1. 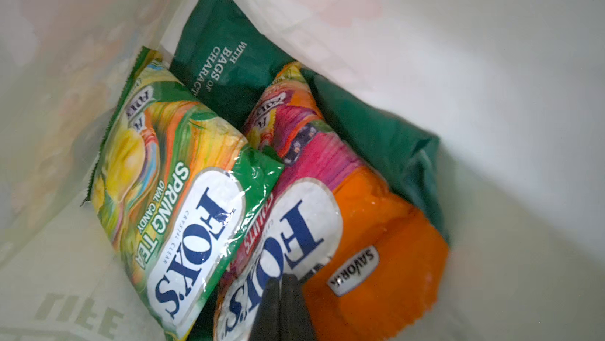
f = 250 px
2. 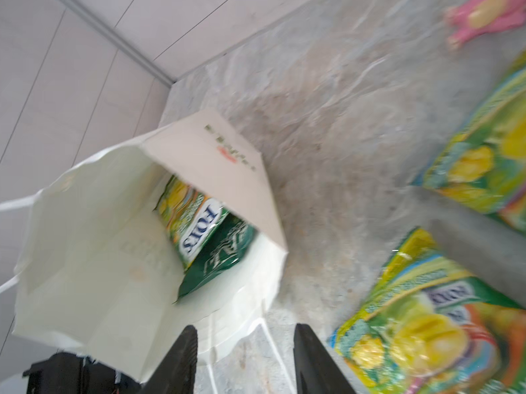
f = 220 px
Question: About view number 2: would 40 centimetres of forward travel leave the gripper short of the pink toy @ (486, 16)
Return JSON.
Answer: {"value": false}

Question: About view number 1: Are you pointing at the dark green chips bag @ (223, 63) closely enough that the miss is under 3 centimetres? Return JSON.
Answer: {"value": false}

